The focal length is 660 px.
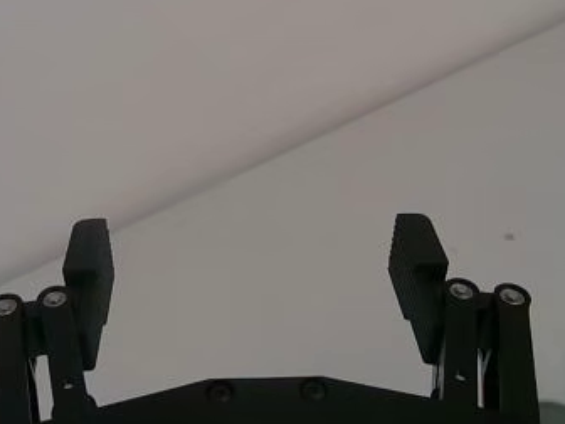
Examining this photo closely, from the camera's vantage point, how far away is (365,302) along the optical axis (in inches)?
11.80

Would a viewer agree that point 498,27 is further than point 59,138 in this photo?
Yes

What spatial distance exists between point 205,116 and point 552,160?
0.215m

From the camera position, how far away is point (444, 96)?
17.43 inches

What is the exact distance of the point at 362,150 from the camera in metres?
0.402

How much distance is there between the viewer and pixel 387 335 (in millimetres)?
284

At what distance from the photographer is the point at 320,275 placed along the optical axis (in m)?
0.316

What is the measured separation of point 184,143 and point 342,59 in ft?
0.444

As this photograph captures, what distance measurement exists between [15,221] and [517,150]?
0.299 metres

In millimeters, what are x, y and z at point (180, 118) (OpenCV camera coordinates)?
(-68, -62, 434)

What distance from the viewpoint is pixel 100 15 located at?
0.367 meters

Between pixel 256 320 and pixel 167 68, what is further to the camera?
pixel 167 68

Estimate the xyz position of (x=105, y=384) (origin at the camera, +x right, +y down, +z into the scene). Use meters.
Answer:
(-0.077, 0.074, 0.287)

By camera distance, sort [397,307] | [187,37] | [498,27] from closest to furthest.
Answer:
[397,307] < [187,37] < [498,27]

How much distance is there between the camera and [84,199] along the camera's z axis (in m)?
0.419

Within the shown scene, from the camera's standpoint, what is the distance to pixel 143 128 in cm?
42.1

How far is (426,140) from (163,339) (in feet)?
0.649

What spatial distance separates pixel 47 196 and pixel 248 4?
0.177 metres

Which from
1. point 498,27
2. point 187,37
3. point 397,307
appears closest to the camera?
point 397,307

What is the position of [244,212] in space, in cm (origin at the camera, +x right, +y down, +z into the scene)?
(-2.2, 0.0, 37.3)

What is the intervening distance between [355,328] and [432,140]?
0.514 feet

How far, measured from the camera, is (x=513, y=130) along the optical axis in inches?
15.78

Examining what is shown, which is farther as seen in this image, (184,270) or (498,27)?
(498,27)
